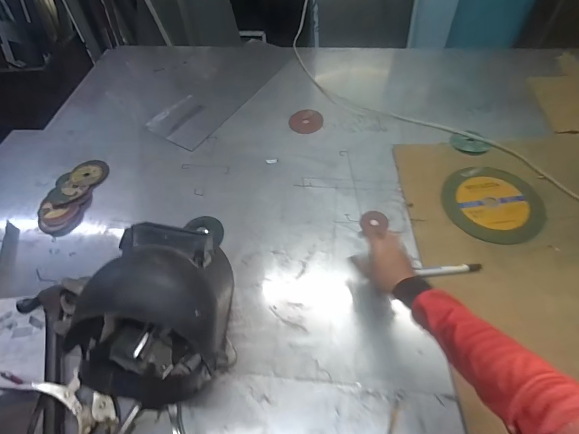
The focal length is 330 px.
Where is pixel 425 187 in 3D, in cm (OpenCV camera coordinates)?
(32.2, -6.9, 77.9)

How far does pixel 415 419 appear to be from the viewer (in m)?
0.527

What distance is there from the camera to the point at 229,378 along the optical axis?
578 mm

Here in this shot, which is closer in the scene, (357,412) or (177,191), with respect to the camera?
(357,412)

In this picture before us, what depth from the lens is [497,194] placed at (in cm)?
76.0

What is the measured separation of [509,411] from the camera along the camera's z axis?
0.332 meters

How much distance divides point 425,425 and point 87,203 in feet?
2.767

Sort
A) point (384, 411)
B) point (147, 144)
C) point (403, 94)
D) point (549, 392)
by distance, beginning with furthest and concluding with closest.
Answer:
point (403, 94)
point (147, 144)
point (384, 411)
point (549, 392)

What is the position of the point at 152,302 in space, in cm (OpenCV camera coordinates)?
(-17.8, 11.1, 43.0)

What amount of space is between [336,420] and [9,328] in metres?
0.644

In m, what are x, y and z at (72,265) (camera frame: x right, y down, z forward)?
(-0.476, 0.106, 0.724)

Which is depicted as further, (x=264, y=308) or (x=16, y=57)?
(x=16, y=57)

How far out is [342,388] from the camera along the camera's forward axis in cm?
55.9

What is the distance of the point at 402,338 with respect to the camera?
0.598 meters

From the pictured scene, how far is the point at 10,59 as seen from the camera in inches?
50.62

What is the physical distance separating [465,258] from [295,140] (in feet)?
1.646

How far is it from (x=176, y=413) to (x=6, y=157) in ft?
2.778

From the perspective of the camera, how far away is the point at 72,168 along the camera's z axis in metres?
0.868

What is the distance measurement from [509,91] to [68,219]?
3.916ft

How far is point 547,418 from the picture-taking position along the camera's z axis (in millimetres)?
300

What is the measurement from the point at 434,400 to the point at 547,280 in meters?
0.327

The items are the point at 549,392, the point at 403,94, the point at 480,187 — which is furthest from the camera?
the point at 403,94

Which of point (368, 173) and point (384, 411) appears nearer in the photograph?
point (384, 411)
